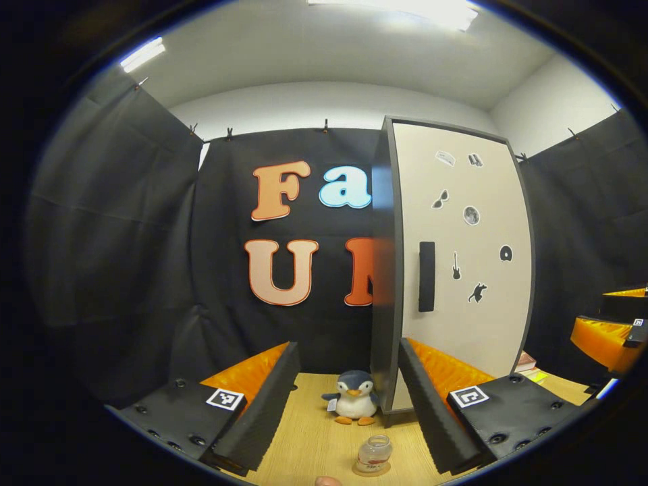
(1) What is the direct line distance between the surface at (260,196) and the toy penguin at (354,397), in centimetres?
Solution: About 93 centimetres
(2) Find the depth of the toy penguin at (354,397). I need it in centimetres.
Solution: About 42 centimetres
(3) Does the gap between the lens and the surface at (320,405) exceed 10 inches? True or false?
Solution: True
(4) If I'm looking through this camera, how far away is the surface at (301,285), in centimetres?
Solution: About 83 centimetres
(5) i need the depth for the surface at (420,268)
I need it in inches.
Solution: About 13 inches
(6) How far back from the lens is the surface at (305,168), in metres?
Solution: About 0.95 metres
